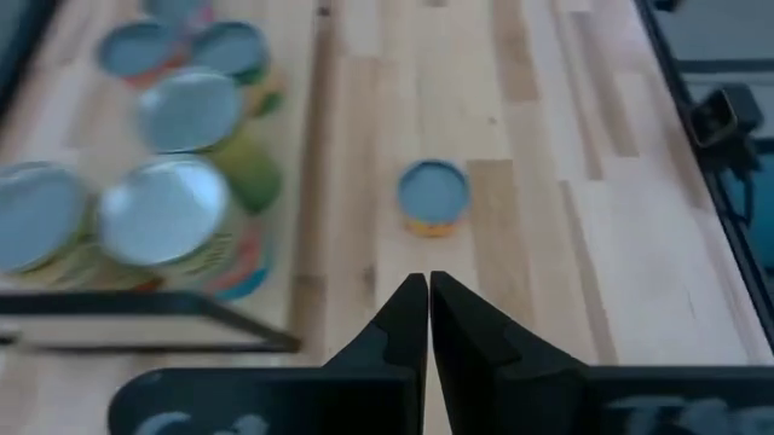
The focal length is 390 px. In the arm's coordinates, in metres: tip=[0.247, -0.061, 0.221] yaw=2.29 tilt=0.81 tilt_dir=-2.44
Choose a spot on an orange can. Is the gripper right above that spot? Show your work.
Orange can: at (140, 52)
Going straight down, the gripper lands at: (402, 370)
Error right in the image ≈ -0.222 m
Error up in the image ≈ 0.245 m
Image right, in the arm's axes = (cos(yaw), sin(yaw)) = (cos(2.29), sin(2.29)) = (-0.659, 0.752)
Image up, in the arm's axes = (-sin(yaw), cos(yaw)) = (-0.752, -0.659)
Move = error right × image right + error up × image up = -0.222 × (-0.659, 0.752) + 0.245 × (-0.752, -0.659) = (-0.038, -0.328) m
Goal = tip + move = (0.247, -0.061) + (-0.038, -0.328) = (0.209, -0.389) m
Length of the move = √((-0.038)² + (-0.328)²) = 0.330 m
Lined up (within 0.02 m)? 0.330 ≥ 0.02, so no
